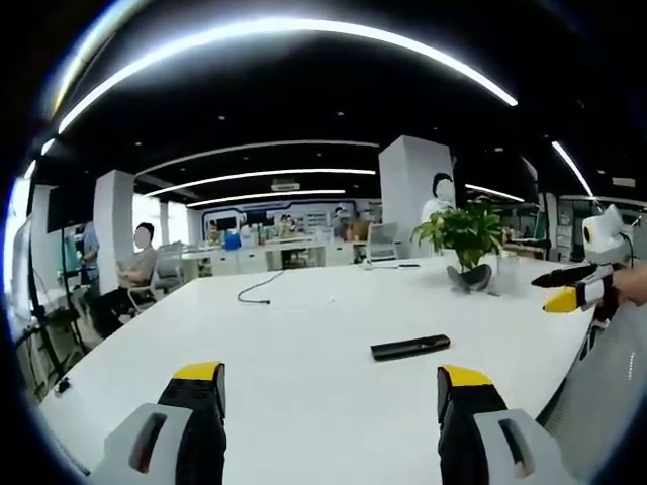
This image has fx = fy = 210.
Prompt: Could you estimate how far the large white table at pixel x=303, y=333 is from the camera?
Response: around 44.7 centimetres

Prompt: How far away from the viewer does the black remote control at pixel x=409, y=347 sit?
Response: around 34.0 centimetres

Prompt: Estimate the true distance between the potted plant at pixel x=466, y=239 and the large white table at pixel x=303, y=333.
Response: around 62.6 centimetres

Prompt: Compare the depth of the potted plant at pixel x=466, y=239 and the point at x=335, y=244. Which is farther?
Response: the point at x=335, y=244

